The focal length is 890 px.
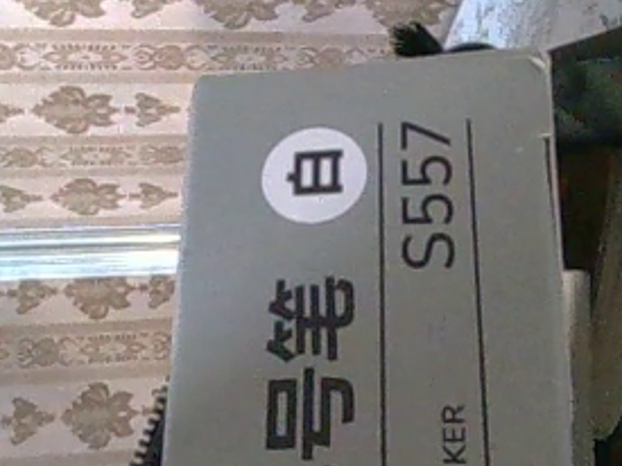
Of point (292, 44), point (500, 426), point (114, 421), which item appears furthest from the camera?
point (114, 421)

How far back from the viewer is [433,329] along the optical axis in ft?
0.23

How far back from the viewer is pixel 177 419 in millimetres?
70

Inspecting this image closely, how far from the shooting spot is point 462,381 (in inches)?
2.64

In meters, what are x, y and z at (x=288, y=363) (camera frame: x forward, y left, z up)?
(0.070, 0.002, -0.010)

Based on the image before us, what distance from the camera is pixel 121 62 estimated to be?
742mm

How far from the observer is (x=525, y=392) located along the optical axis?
0.07 m

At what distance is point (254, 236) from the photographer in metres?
0.07

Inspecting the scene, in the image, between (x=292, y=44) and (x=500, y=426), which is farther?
(x=292, y=44)

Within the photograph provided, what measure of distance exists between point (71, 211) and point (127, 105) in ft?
0.61

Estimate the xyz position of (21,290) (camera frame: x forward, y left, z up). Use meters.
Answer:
(0.947, 0.305, -0.061)

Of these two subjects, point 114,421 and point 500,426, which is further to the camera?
point 114,421

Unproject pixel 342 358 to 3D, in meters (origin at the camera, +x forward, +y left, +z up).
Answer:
(0.069, -0.003, -0.010)

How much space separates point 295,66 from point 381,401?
28.24 inches

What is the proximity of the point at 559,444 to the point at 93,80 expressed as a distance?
0.73 meters

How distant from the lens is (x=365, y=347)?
69mm

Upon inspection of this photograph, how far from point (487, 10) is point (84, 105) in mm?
368

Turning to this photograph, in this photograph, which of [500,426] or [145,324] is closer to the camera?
[500,426]

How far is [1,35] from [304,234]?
0.69m

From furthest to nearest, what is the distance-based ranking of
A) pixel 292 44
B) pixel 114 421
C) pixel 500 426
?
1. pixel 114 421
2. pixel 292 44
3. pixel 500 426

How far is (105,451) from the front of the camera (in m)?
0.88

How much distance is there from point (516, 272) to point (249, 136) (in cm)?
2.6

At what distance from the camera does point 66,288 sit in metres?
0.96
